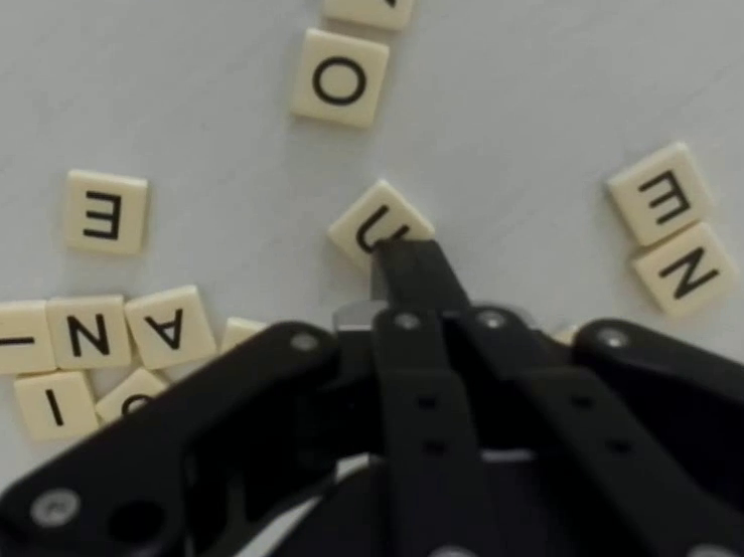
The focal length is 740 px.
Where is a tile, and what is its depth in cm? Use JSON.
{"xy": [660, 196], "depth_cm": 16.7}
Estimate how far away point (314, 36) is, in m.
0.158
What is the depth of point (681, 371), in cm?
11.1
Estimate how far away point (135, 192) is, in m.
0.169
